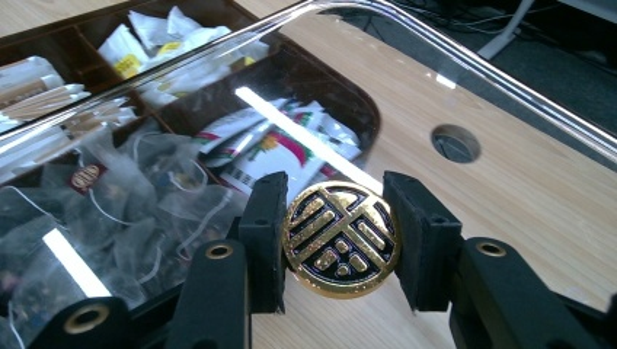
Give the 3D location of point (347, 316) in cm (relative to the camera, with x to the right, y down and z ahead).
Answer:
(2.6, 9.4, 20.9)

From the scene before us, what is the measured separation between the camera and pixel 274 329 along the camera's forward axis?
0.201 meters

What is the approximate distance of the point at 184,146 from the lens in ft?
0.672

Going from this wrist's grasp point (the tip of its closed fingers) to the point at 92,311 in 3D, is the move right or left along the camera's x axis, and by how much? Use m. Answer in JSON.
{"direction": "left", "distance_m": 0.048}

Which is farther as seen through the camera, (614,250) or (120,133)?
(614,250)

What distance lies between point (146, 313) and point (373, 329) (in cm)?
17.8

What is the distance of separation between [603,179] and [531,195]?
0.083 meters

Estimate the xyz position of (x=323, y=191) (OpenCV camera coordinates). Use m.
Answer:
(0.005, 0.005, 0.092)

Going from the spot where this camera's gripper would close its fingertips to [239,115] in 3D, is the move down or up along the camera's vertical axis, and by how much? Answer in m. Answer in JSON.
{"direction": "up", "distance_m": 0.052}

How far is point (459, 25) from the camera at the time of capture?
166.8 centimetres

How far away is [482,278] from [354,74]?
322mm

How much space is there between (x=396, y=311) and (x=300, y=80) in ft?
0.663

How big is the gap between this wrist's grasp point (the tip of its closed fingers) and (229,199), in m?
0.090

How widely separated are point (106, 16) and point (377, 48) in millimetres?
284

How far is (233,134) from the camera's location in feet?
0.745

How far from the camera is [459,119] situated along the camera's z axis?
1.073 feet

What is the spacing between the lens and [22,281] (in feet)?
0.516

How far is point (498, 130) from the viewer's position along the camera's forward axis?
0.324 metres

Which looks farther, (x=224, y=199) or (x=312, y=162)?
(x=312, y=162)

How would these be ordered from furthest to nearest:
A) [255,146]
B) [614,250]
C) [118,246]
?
[614,250], [255,146], [118,246]

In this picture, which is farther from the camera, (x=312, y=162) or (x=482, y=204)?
(x=482, y=204)

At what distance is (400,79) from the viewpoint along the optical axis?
35.7cm

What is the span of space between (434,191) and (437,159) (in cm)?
3.7

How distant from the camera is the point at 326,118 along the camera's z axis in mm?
251

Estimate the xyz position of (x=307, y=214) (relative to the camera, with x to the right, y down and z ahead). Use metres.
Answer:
(0.000, 0.011, 0.089)

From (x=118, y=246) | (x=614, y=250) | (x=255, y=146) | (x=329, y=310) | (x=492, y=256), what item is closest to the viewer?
(x=492, y=256)

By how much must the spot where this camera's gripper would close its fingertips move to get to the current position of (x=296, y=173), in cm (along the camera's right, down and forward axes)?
(-1.7, -0.7, 9.6)
